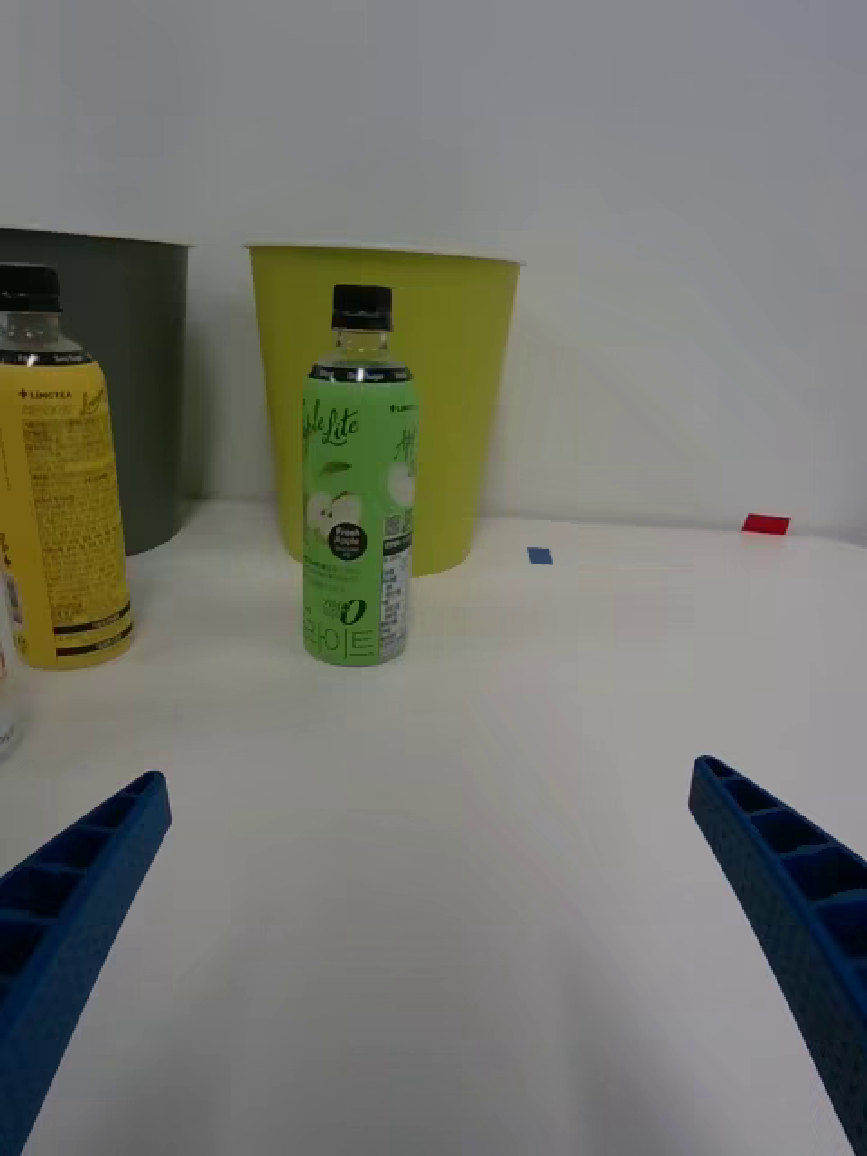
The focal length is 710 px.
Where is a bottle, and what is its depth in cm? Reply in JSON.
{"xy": [360, 419], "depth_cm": 35.5}
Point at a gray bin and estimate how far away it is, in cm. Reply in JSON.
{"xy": [134, 311], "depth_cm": 48.8}
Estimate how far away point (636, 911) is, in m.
0.265
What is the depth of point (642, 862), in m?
0.287
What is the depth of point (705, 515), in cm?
70.9
